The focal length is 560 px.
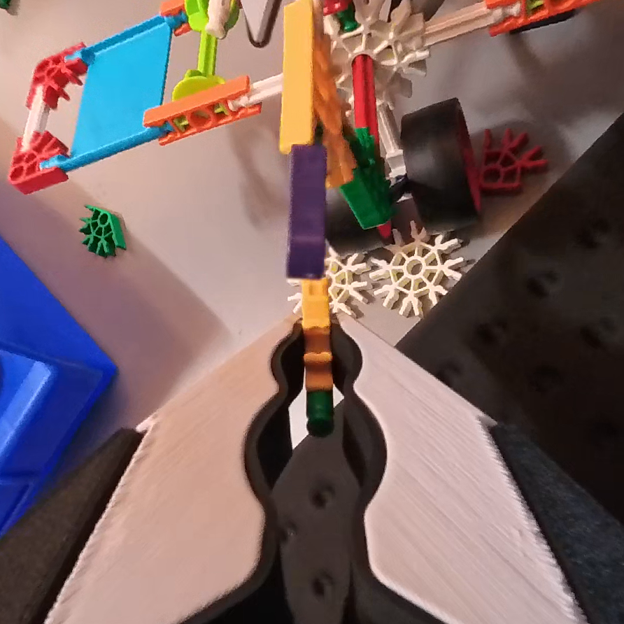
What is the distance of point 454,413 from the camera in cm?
9.6

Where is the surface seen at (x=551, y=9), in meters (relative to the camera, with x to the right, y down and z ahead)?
(0.063, -0.076, 0.155)

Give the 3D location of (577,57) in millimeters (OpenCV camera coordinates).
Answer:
(98, -91, 218)

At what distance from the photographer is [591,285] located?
17.9cm

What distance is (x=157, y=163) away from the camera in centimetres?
30.9

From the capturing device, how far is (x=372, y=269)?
0.765 feet

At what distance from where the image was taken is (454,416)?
0.095 metres

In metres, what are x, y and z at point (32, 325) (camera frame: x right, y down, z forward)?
(-0.127, 0.009, 0.262)

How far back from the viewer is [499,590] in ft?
0.211

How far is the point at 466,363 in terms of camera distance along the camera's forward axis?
19.2cm

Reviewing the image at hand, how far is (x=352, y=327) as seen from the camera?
12.5 cm

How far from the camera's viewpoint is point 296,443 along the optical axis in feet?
0.762
